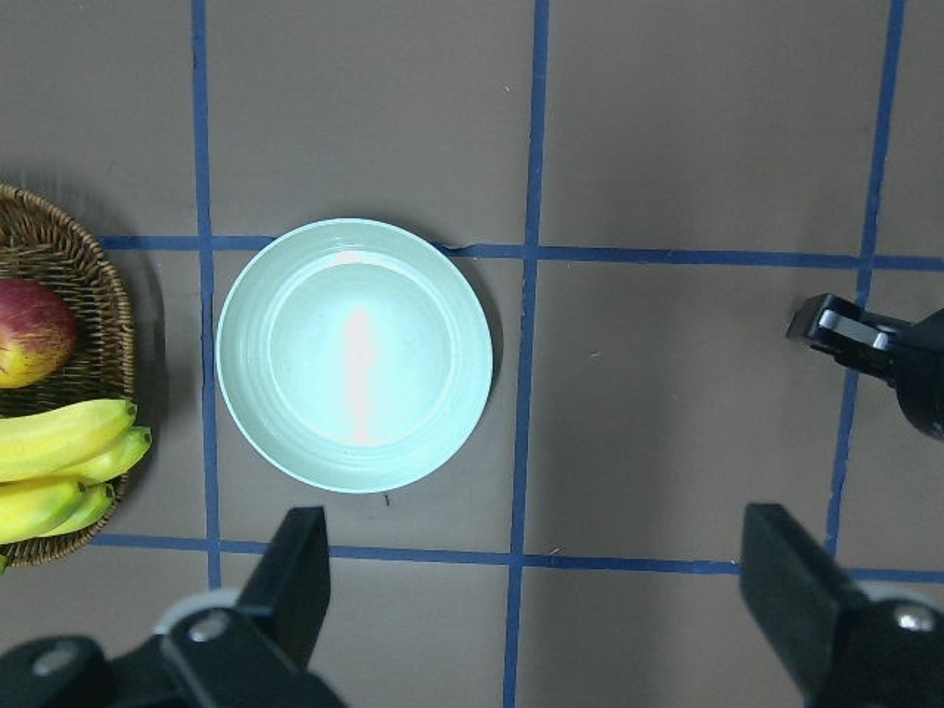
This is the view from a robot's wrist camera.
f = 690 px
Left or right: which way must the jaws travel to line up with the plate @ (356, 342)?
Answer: left
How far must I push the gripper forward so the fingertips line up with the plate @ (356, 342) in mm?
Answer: 350 mm
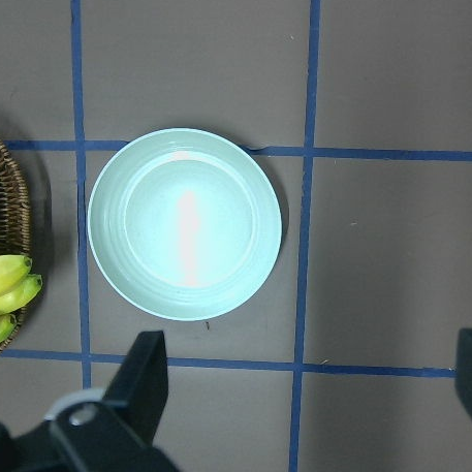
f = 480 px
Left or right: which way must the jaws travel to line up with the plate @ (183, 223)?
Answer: left
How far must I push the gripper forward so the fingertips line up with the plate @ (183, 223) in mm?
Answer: 349 mm
